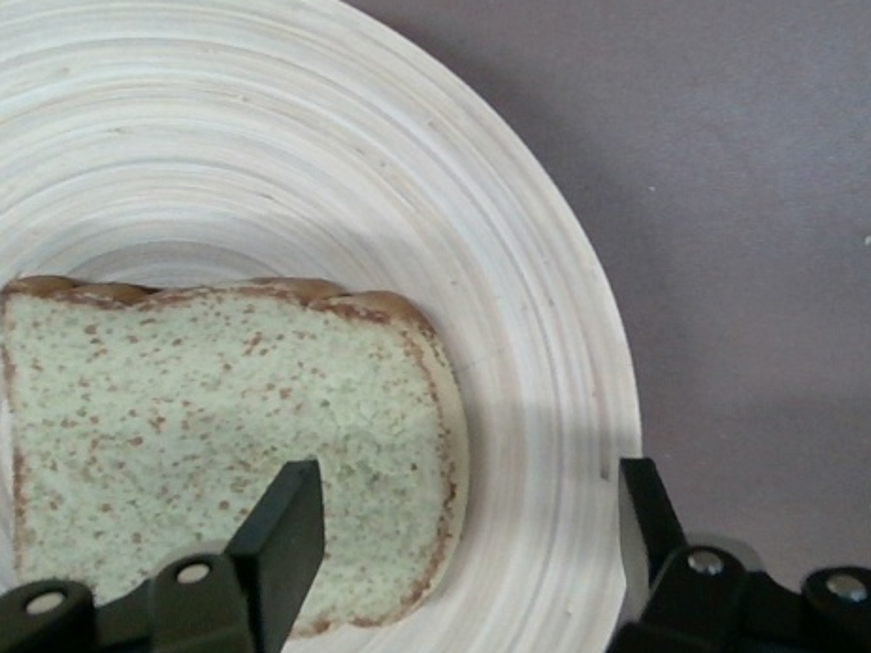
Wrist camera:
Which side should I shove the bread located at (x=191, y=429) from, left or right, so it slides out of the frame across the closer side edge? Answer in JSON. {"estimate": "right"}
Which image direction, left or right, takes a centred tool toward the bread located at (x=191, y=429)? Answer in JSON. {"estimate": "left"}
